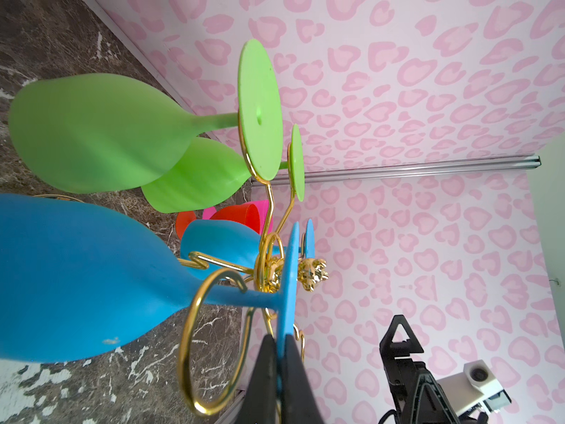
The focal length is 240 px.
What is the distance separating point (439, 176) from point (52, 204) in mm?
996

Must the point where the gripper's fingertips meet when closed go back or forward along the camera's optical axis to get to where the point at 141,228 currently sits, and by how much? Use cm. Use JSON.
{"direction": "forward", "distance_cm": 3.6}

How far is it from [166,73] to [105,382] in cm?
53.7

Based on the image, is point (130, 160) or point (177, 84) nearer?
point (130, 160)

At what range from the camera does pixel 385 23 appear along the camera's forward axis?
0.41 m

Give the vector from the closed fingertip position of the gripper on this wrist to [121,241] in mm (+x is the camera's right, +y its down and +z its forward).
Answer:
(-77, -37, 22)

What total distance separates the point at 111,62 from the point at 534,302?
3.834 feet

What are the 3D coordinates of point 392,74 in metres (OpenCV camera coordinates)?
(0.233, -0.271, 0.507)

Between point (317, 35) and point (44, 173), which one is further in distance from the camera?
point (317, 35)

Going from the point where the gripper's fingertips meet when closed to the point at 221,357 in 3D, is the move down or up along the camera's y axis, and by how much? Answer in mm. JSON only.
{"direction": "down", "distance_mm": 342}

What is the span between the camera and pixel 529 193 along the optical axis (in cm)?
77.2

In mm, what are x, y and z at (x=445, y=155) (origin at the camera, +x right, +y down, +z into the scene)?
(541, -174, 802)

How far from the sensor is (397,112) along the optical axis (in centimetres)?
61.3

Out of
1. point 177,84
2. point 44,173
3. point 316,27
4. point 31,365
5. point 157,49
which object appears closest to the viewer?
point 44,173

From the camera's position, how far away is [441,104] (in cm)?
58.5

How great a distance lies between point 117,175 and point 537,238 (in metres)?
1.08

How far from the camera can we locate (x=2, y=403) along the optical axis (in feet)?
0.79

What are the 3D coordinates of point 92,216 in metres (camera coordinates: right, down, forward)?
(-0.097, 0.002, 0.119)

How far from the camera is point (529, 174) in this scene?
2.611ft

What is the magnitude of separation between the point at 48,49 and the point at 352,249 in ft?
2.82

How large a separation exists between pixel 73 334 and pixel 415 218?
92.3 cm

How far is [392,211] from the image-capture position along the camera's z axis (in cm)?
86.3

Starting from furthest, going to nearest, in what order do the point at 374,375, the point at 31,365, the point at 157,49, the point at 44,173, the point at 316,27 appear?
the point at 374,375
the point at 157,49
the point at 316,27
the point at 31,365
the point at 44,173

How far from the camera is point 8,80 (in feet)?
0.83

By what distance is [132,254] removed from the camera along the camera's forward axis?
11.4cm

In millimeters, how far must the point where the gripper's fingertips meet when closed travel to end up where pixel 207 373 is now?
644

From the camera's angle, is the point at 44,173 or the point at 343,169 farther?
the point at 343,169
